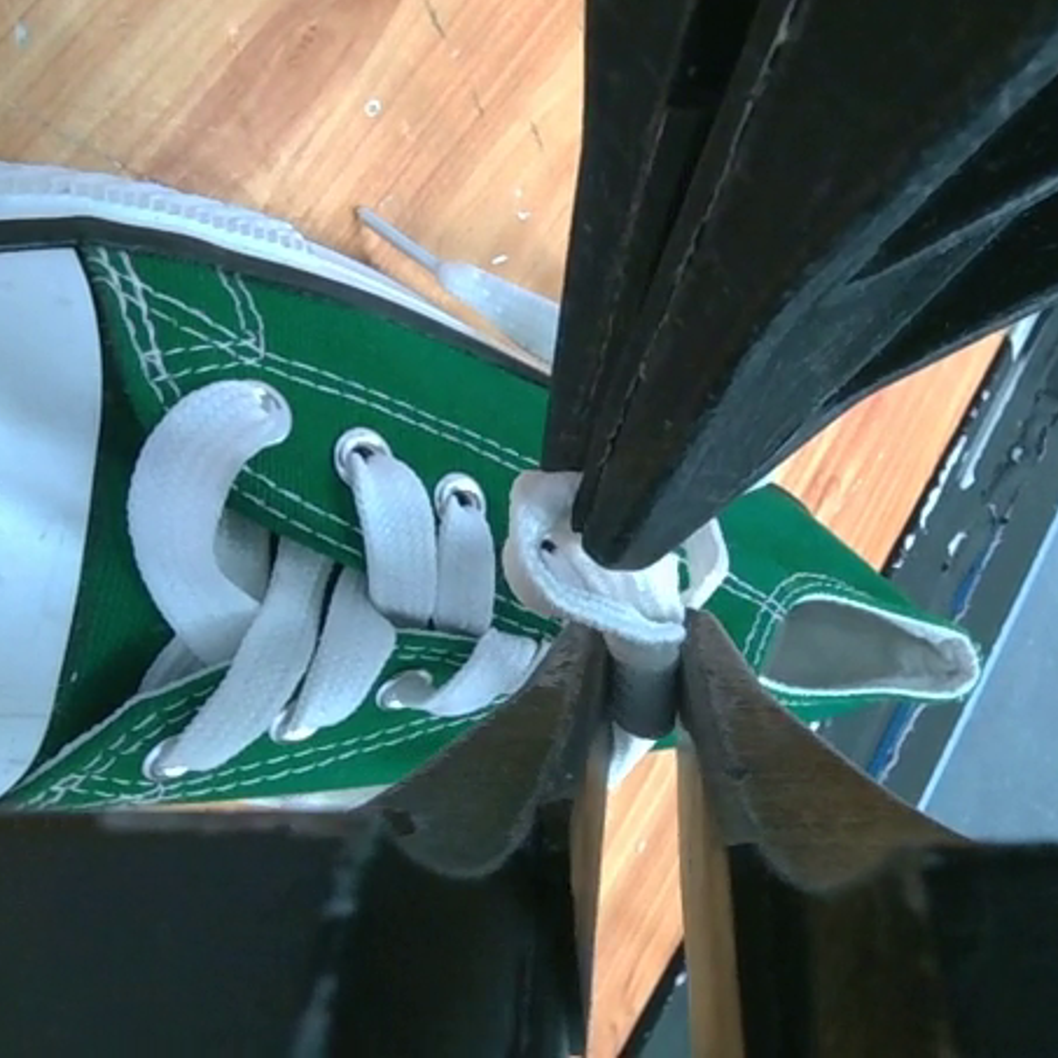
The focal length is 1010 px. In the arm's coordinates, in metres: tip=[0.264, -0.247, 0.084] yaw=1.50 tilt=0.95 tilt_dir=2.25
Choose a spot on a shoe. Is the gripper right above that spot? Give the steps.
Shoe: at (87, 461)
Where the gripper would land: (377, 516)
Error right in the image ~ -0.061 m
Error up in the image ~ 0.030 m
Image right, in the arm's axes = (cos(yaw), sin(yaw)) = (cos(1.50), sin(1.50)) = (0.071, 0.997)
Image up, in the arm's axes = (-sin(yaw), cos(yaw)) = (-0.997, 0.071)
Move = error right * image right + error up * image up = -0.061 * (0.071, 0.997) + 0.030 * (-0.997, 0.071) = (-0.034, -0.059) m
Target = tip + move = (0.264, -0.247) + (-0.034, -0.059) = (0.230, -0.306) m
Distance to move = sqrt((-0.034)**2 + (-0.059)**2) = 0.068 m
Lined up (within 0.02 m)? 0.068 >= 0.02, so no
